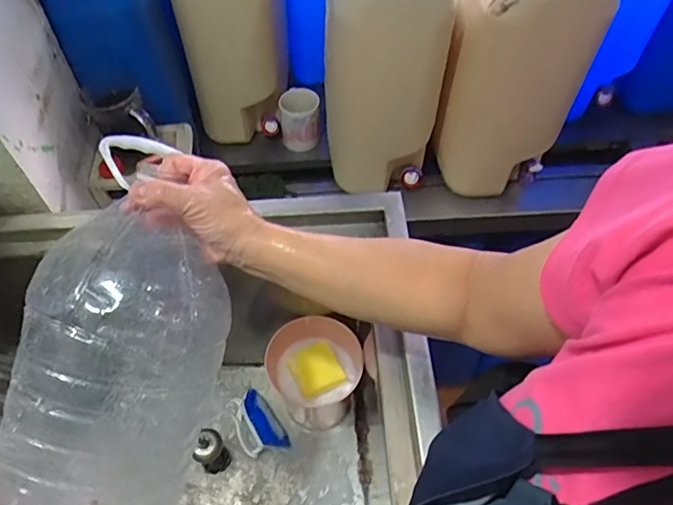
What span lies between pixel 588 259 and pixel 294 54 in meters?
0.991

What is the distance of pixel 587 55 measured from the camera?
88.8 cm

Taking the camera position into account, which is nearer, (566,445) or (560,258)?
(566,445)

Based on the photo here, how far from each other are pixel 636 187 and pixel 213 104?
0.889 meters

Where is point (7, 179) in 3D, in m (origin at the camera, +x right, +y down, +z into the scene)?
(-0.430, -0.095, 0.636)

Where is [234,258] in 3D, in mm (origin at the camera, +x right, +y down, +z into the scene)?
(-92, 6, 451)

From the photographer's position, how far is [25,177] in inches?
25.05

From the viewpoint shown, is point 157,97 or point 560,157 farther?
point 560,157

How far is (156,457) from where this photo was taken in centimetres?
42.6

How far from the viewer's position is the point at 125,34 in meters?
0.799

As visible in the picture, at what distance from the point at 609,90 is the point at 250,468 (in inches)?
40.42

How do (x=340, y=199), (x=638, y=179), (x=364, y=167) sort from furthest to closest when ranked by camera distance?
(x=364, y=167)
(x=340, y=199)
(x=638, y=179)

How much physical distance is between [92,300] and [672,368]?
1.178 ft

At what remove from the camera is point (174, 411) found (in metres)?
0.420

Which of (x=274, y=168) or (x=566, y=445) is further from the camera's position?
(x=274, y=168)

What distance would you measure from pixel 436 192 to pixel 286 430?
541mm

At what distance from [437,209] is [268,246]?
0.621 metres

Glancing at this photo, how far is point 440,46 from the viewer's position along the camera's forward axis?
804mm

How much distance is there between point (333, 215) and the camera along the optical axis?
26.07 inches

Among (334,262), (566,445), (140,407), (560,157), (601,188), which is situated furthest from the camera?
(560,157)

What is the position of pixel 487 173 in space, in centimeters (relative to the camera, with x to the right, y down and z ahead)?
(32.4, -17.0, 115.6)

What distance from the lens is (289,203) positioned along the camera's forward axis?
2.147 ft

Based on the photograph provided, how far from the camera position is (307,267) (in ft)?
1.466
